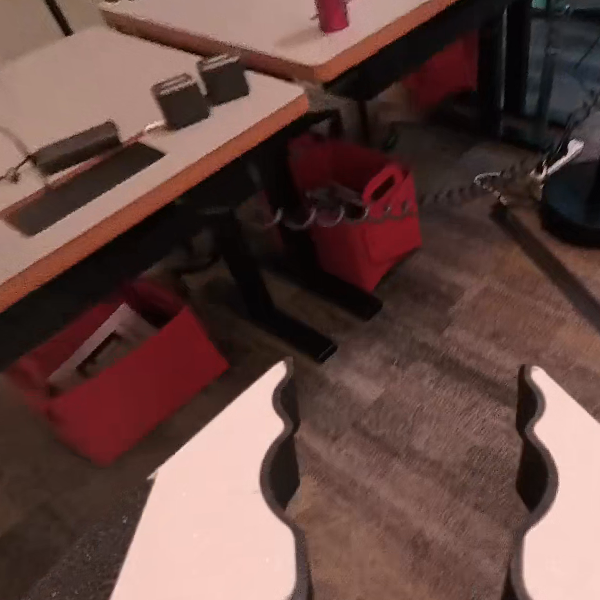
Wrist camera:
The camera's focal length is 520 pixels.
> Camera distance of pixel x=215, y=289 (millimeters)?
1891 millimeters
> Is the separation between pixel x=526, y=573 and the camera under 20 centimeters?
Yes
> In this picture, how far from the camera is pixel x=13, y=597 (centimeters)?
124.6 centimeters
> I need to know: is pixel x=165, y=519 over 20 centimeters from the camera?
No
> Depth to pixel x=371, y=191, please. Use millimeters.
1524 millimeters
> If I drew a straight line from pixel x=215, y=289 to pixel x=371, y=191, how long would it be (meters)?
0.656 meters
